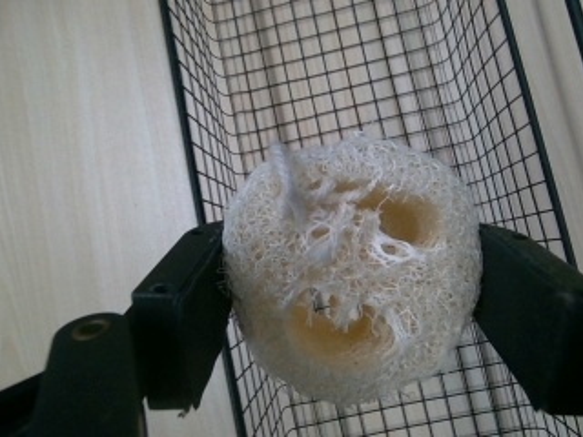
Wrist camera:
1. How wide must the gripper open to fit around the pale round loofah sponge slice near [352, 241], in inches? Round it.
about 2 inches
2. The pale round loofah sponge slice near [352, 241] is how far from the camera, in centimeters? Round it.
about 7 centimeters
